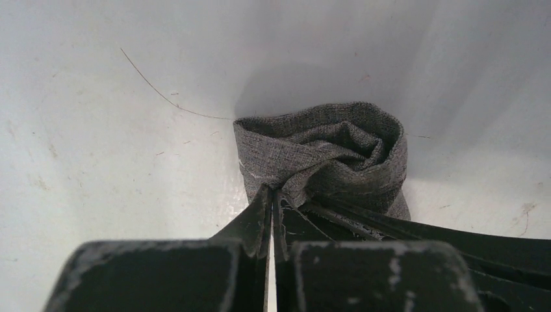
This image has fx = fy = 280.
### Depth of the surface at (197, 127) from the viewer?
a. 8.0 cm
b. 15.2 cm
b. 15.2 cm

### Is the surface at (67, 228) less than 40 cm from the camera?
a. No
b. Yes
b. Yes

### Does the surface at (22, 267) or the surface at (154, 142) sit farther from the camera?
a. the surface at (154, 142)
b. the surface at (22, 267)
b. the surface at (22, 267)

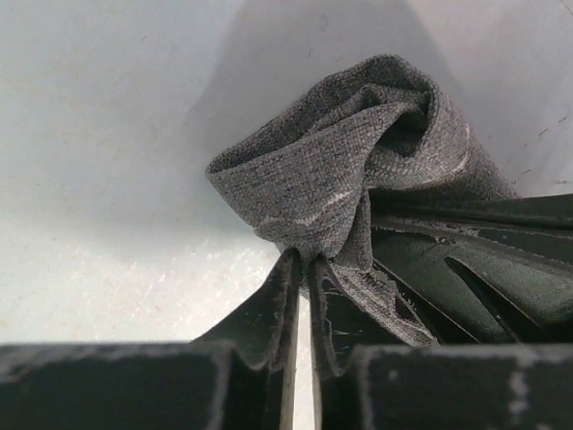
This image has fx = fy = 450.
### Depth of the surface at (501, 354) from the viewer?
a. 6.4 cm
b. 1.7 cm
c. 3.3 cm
c. 3.3 cm

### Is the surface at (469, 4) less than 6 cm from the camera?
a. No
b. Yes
a. No

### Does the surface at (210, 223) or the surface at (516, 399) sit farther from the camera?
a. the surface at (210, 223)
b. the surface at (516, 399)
a. the surface at (210, 223)

